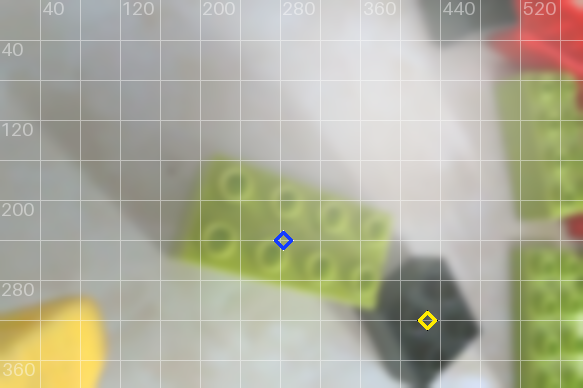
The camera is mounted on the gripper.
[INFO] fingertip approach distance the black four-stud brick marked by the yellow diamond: 5.3 cm
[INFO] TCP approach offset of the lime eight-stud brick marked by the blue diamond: 5.1 cm
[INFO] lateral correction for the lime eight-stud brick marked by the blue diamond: Left
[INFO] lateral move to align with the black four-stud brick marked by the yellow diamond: Right: 2.5 cm
